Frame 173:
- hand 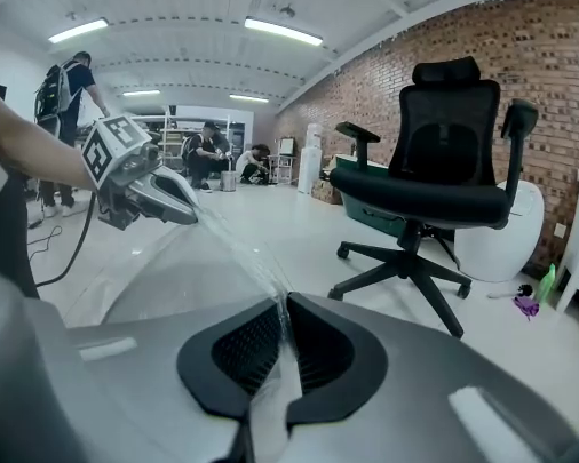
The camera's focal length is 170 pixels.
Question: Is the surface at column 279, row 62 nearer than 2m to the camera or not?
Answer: No.

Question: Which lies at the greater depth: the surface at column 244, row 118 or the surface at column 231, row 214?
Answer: surface at column 244, row 118

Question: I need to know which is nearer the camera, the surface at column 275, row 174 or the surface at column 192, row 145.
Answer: surface at column 192, row 145

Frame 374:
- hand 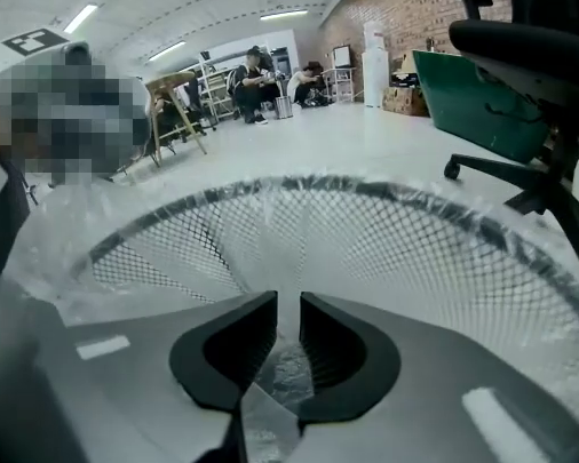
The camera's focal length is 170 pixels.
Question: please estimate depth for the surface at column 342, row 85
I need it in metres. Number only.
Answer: 2.85

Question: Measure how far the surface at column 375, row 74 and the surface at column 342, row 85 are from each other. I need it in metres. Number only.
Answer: 1.56

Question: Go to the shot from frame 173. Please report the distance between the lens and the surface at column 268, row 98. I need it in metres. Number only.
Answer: 4.46

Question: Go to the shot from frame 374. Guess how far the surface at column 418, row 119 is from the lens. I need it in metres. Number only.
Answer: 1.25

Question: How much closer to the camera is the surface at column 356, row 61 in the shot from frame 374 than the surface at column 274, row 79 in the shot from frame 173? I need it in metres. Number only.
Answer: 1.20

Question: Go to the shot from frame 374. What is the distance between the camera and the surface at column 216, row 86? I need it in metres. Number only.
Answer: 3.61

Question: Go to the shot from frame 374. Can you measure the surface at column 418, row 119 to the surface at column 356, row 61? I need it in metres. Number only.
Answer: 2.43

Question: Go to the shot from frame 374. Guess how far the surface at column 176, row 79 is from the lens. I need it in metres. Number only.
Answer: 0.95

